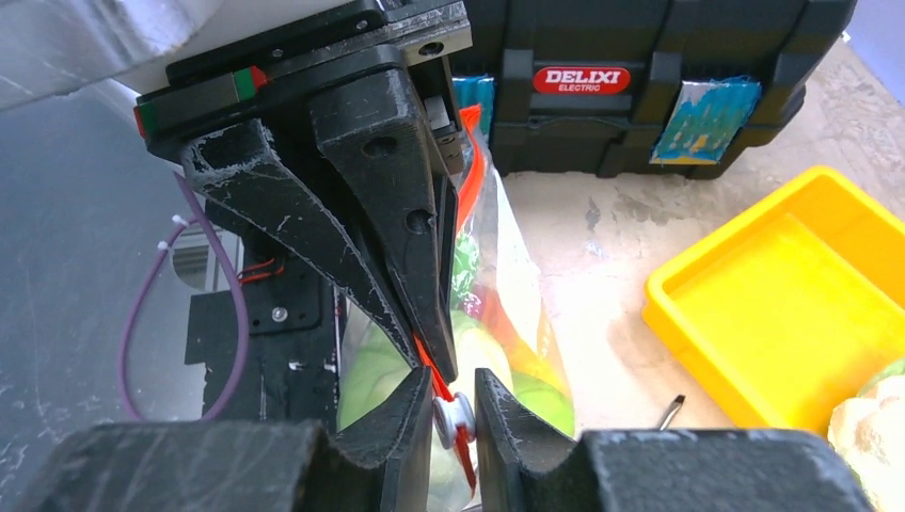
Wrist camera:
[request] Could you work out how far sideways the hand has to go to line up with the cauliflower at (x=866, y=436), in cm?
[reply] Taken left-right from the claw, the cauliflower at (x=866, y=436) is located 29.3 cm right.
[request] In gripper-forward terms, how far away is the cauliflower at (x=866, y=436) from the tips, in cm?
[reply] The along-axis distance from the fingertips to the cauliflower at (x=866, y=436) works out to 7.1 cm.
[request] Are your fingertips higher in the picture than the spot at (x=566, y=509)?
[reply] Yes.
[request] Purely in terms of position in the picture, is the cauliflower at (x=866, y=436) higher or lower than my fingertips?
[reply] The cauliflower at (x=866, y=436) is lower in the picture.
